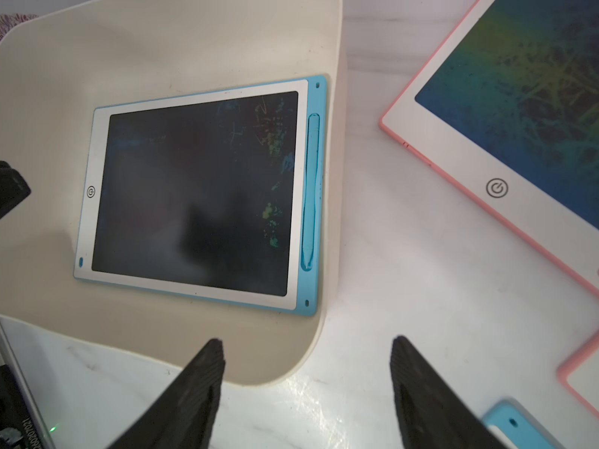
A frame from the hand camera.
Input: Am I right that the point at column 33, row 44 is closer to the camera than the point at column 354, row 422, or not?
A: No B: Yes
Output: A
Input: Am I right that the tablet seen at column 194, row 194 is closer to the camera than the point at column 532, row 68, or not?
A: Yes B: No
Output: B
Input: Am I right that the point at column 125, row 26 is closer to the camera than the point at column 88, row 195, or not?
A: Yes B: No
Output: A
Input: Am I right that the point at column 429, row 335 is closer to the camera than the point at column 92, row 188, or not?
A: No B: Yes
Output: B
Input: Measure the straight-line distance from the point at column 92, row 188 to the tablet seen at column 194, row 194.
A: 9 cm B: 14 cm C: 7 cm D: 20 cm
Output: B
